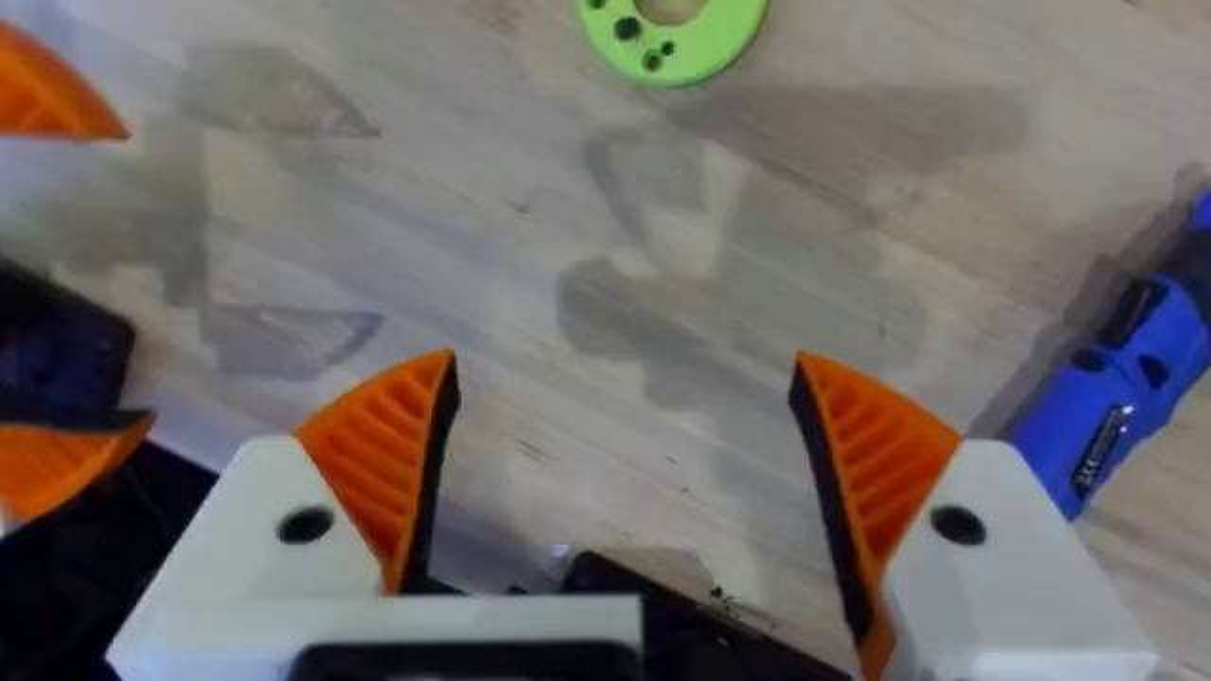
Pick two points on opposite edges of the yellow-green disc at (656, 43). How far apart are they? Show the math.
Real size ~ 7.3 cm
Edge pixels: (591, 43), (748, 43)
Apparent size = 748 - 591 = 157 px
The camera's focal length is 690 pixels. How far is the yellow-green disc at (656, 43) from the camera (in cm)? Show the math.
Distance = focal length * real size / apparent size = 690 * 7.3 / 157 = 32.1 cm
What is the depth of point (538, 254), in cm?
37.6
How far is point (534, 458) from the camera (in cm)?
41.2
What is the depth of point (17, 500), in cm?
24.0
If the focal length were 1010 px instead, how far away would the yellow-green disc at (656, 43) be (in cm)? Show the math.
Distance = focal length * real size / apparent size = 1010 * 7.3 / 157 = 47.0 cm
